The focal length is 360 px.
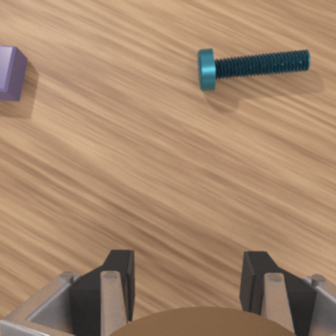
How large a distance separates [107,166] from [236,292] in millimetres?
98

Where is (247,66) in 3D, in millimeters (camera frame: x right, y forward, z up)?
(43, 196, 55)

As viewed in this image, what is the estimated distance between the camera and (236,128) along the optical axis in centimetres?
20.6

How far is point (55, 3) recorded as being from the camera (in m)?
0.229

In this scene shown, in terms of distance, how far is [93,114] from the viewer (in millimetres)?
214

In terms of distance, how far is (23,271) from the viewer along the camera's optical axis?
0.656 ft

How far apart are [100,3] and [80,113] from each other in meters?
0.072

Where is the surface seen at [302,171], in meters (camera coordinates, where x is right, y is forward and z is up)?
(0.074, 0.199, -0.002)

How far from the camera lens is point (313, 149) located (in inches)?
7.92

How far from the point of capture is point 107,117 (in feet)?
0.699

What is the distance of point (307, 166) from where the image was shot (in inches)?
7.87

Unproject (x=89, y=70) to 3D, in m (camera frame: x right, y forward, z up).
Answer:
(-0.047, 0.219, 0.058)

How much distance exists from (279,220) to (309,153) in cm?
4.1

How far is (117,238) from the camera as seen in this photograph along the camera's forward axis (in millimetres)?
200

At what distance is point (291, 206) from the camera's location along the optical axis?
0.645ft

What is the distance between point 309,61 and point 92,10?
0.436 ft
